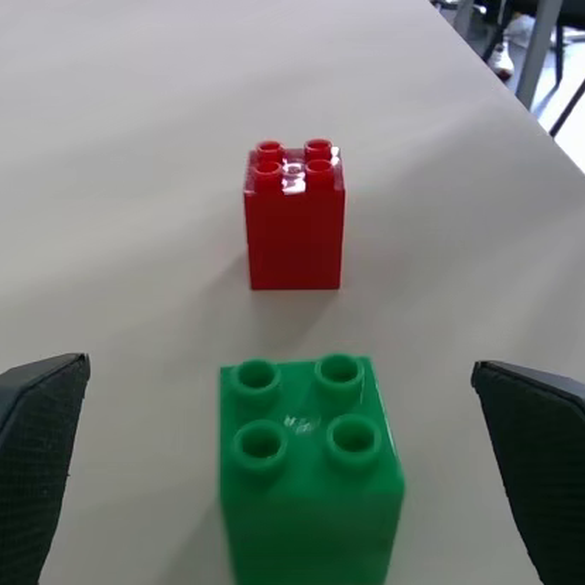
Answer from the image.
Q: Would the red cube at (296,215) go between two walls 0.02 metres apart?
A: No
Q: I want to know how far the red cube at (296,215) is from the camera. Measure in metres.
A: I'd say 0.171 metres.
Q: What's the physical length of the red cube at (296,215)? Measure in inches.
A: Approximately 1.8 inches.
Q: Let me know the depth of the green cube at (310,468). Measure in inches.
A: Estimated at 3.8 inches.
